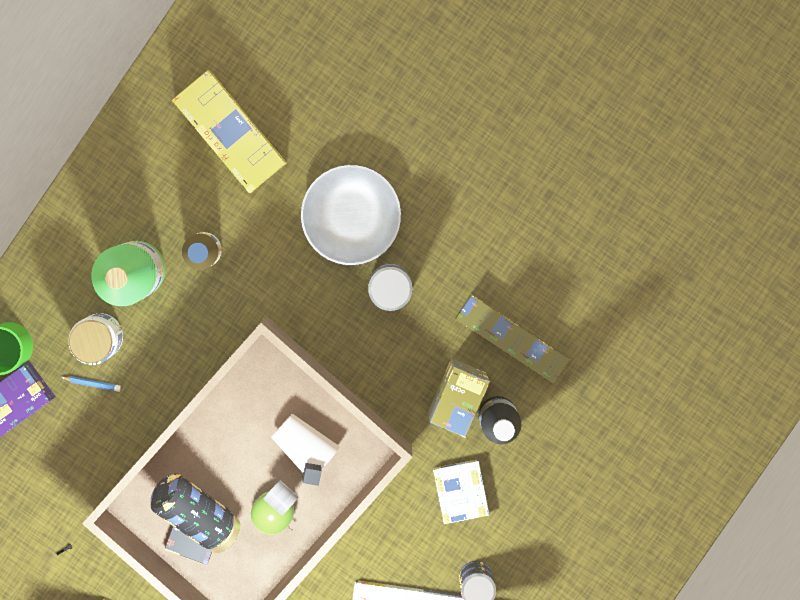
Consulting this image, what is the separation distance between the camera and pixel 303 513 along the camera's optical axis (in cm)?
411.2

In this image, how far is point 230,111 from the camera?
4.013 metres

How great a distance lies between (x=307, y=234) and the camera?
405.4cm

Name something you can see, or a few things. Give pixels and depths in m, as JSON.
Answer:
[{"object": "jar", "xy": [195, 513], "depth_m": 3.984}, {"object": "cylinder", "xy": [281, 498], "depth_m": 4.015}]

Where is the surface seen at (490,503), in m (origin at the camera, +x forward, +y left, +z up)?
(4.115, -0.140, -0.315)

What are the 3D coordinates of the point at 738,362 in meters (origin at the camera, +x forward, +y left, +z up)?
(4.105, -0.523, -0.097)

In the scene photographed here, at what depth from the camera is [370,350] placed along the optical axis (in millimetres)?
4102

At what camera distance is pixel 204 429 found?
4.104m

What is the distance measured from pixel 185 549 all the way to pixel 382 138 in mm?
701

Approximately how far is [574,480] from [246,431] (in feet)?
1.683

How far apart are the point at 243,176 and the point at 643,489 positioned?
785mm

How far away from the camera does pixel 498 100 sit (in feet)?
13.393

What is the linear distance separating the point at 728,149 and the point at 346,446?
0.746m

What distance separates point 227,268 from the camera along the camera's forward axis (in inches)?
161.19

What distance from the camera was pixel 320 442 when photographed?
4.049 m
